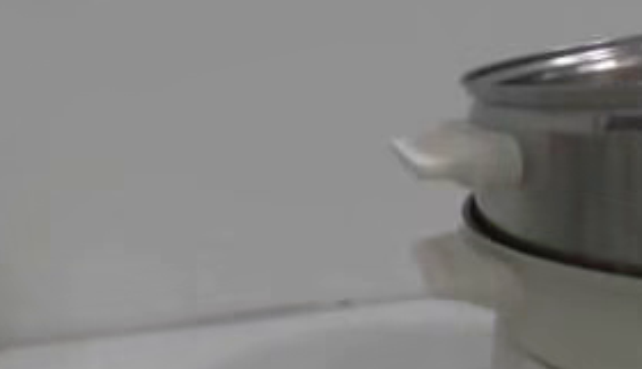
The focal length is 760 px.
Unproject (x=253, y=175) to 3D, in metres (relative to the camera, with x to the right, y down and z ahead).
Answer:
(-0.064, -0.008, 0.693)

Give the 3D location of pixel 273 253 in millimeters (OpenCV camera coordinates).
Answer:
(-46, 65, 709)

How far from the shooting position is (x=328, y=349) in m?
0.628

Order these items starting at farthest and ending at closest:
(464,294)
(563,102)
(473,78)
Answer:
(473,78)
(464,294)
(563,102)

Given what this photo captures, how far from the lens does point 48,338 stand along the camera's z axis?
708mm

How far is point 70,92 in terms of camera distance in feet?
2.182

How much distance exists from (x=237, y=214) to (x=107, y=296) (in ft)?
0.499

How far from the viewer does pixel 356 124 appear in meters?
0.691

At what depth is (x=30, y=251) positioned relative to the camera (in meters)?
0.691

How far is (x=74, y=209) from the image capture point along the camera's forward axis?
0.686 metres

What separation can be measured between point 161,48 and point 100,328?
10.82 inches

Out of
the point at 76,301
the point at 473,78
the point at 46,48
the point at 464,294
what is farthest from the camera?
the point at 76,301

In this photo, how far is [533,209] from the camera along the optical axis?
13.49 inches

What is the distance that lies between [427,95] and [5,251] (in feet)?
1.369

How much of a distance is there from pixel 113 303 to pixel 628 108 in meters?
0.537

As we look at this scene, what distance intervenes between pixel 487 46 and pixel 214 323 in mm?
348

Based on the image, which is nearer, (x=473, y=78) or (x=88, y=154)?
(x=473, y=78)

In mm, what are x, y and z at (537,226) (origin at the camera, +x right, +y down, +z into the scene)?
(91, 19, 342)

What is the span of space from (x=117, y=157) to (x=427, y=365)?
0.328 metres

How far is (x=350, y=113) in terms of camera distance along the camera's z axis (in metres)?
0.687

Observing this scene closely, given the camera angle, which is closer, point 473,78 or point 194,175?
point 473,78

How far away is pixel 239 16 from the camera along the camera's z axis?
0.664 metres

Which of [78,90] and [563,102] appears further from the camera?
[78,90]
